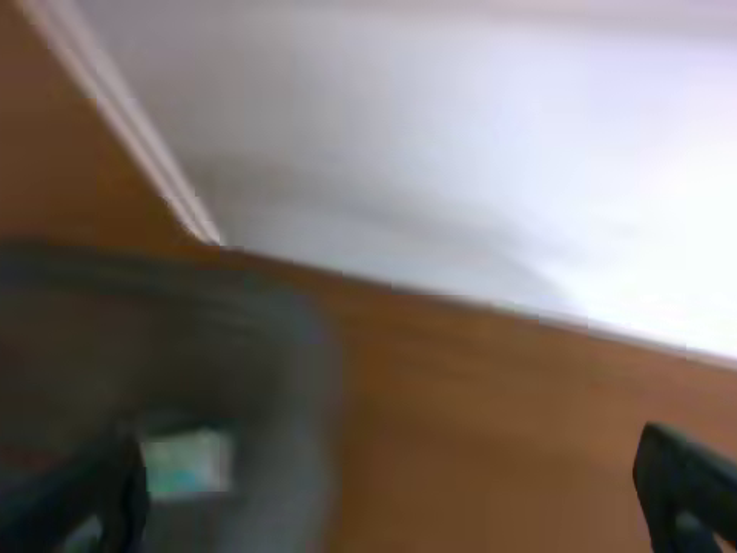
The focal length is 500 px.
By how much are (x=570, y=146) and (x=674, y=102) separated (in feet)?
0.266

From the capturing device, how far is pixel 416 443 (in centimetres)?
52.9

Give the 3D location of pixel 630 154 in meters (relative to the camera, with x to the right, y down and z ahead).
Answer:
(0.210, -0.098, 0.387)

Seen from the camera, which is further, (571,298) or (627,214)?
(571,298)

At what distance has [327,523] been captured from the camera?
49.7 centimetres

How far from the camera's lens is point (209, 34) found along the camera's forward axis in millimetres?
443

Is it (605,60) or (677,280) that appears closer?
(605,60)

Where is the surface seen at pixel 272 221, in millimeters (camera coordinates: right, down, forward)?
(-120, -69, 639)

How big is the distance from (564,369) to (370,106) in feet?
1.159

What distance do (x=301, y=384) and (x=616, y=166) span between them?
39.2 cm

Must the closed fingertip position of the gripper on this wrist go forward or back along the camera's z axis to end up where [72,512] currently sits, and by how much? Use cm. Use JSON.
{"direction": "back", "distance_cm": 1.9}

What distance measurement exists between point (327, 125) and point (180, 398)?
32.7 cm

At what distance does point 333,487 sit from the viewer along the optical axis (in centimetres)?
51.4

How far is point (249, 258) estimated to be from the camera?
0.695 meters

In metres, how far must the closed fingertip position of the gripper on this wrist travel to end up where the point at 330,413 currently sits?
0.480

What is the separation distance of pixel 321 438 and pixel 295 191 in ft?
0.907

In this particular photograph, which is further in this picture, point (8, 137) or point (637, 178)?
point (8, 137)

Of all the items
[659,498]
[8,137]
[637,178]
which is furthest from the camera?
[8,137]

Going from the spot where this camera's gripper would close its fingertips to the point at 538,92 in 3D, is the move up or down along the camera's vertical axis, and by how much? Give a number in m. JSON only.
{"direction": "up", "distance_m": 0.174}

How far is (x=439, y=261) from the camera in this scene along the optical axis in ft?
1.931

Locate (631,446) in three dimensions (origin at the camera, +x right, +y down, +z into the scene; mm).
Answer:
(271, 175, 496)

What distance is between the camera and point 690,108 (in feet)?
1.119

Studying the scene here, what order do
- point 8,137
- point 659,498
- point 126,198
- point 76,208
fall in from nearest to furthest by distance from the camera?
point 659,498
point 8,137
point 76,208
point 126,198

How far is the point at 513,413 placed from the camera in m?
0.532

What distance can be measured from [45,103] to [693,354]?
72.7 centimetres

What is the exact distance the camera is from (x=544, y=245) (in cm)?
50.4

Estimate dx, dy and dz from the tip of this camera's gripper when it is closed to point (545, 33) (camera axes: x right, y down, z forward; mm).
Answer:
(119, -203, 244)
